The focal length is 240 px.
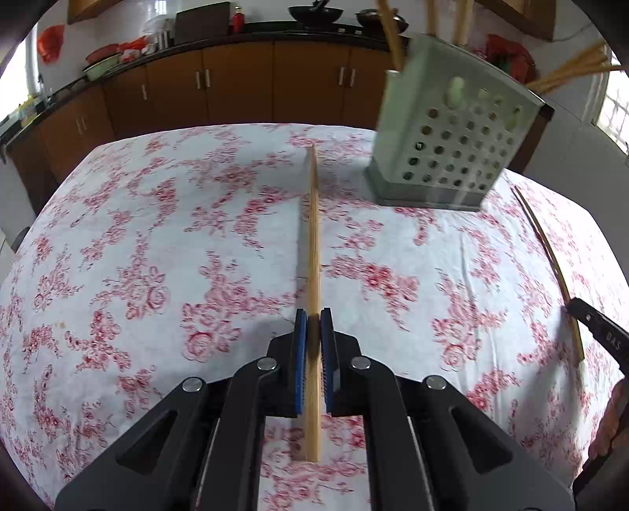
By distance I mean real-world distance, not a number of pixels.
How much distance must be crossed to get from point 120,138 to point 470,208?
1915mm

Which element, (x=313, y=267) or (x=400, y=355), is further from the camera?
(x=313, y=267)

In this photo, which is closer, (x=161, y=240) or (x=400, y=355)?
(x=400, y=355)

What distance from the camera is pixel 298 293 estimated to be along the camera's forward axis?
0.14 m

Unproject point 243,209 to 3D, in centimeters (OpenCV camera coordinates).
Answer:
(-5.5, -3.6, 18.1)

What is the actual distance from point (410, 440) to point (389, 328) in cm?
9.4

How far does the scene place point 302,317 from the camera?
111 mm

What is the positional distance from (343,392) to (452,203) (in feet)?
0.68

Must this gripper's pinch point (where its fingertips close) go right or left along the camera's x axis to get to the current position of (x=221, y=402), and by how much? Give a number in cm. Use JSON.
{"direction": "left", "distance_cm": 2.8}

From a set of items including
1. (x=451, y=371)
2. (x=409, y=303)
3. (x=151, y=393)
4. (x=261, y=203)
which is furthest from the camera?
(x=261, y=203)

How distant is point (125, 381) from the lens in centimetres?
9.3

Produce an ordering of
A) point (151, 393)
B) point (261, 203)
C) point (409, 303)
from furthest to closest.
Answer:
point (261, 203) → point (409, 303) → point (151, 393)

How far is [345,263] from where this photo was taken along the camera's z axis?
15.7cm

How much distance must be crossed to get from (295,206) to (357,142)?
0.448ft

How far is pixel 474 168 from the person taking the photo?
0.17 metres

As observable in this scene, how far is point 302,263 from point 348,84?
4.162 feet

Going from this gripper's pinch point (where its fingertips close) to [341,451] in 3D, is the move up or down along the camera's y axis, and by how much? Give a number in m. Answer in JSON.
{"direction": "down", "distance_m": 0.060}

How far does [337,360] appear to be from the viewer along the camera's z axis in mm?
75

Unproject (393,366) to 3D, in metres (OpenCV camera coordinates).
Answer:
(0.044, 0.060, 0.118)

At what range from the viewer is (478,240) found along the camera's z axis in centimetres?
18.5

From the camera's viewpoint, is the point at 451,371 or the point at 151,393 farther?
the point at 451,371

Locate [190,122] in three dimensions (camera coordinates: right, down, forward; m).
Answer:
(-0.735, -0.790, 1.147)

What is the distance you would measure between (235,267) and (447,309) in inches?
5.58

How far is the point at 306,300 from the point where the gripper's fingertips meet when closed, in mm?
13

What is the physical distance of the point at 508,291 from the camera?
0.500ft

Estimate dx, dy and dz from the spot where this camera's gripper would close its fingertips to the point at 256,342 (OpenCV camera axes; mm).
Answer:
(-30, 11, -9)

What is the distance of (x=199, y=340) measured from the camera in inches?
4.62
